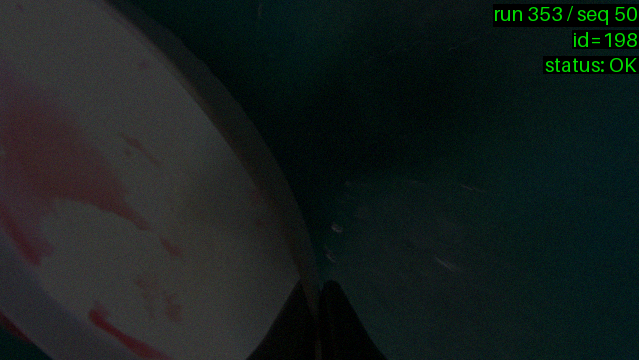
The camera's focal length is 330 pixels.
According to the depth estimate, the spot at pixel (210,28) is 5 inches from the camera.
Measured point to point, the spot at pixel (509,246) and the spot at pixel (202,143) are 4 inches apart.
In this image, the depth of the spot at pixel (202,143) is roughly 4 inches.
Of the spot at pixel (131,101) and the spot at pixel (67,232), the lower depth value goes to the spot at pixel (131,101).
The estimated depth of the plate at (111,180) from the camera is 4 inches.
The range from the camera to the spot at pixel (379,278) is 5 inches.
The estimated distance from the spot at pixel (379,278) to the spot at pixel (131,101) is 4 inches.
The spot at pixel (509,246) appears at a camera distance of 5 inches.
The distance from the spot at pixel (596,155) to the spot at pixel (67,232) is 7 inches.
